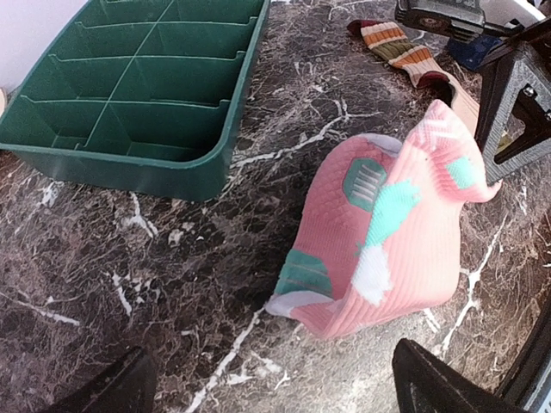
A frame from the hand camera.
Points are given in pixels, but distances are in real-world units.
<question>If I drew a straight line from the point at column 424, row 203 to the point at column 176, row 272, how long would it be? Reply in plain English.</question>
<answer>roughly 19 centimeters</answer>
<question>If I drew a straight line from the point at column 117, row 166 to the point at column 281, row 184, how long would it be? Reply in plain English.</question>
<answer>roughly 14 centimeters</answer>
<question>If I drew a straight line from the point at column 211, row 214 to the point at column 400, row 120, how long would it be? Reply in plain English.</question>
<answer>roughly 24 centimeters</answer>
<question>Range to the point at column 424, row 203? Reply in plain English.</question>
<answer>About 15 centimeters.</answer>
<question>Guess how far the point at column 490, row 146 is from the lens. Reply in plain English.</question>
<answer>The point at column 490, row 146 sits about 14 centimeters away.</answer>
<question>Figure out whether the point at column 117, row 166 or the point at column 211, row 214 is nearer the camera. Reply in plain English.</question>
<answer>Pretty sure it's the point at column 117, row 166.</answer>
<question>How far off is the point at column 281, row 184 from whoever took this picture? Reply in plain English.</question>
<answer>About 27 centimeters from the camera.</answer>
